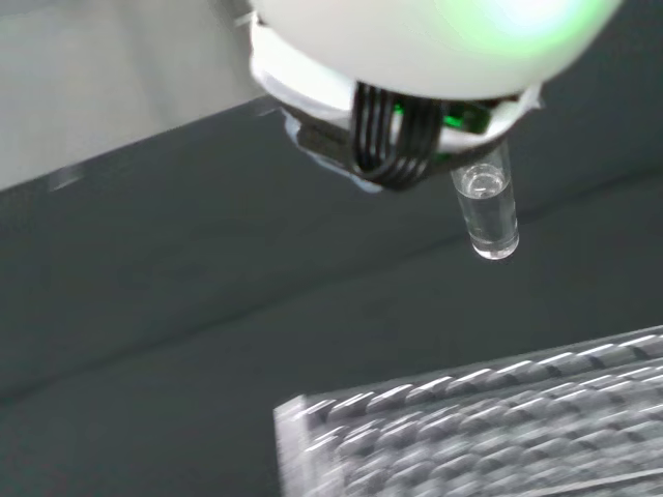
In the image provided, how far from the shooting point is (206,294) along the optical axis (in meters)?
0.568

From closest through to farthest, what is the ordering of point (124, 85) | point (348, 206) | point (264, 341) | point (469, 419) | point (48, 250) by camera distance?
point (469, 419) < point (264, 341) < point (348, 206) < point (48, 250) < point (124, 85)

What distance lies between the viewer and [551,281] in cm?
48.8

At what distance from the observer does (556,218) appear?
52.9 centimetres

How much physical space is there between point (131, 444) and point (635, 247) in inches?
16.22

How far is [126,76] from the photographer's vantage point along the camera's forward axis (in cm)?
85.3

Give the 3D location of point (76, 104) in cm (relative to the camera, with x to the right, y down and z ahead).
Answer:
(-33.0, -18.6, 81.6)

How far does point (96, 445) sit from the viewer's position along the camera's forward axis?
1.598 feet

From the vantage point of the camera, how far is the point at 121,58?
0.905 metres

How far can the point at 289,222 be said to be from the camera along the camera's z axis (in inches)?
23.96

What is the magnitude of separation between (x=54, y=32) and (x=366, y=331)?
0.693 meters

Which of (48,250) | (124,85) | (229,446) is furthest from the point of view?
(124,85)

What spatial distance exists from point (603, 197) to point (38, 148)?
67.8 centimetres

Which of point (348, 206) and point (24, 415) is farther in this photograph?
point (348, 206)

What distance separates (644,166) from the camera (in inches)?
21.52

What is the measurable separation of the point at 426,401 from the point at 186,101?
530 millimetres

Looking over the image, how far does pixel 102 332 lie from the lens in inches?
22.35

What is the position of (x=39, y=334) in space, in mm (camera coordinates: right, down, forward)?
(-270, 79, 586)

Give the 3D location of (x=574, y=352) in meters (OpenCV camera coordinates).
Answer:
(0.144, 0.062, 0.382)

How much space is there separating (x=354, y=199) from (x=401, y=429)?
257 mm

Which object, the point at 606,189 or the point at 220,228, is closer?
the point at 606,189

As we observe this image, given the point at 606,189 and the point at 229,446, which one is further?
the point at 606,189

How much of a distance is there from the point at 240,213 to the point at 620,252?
1.138 feet
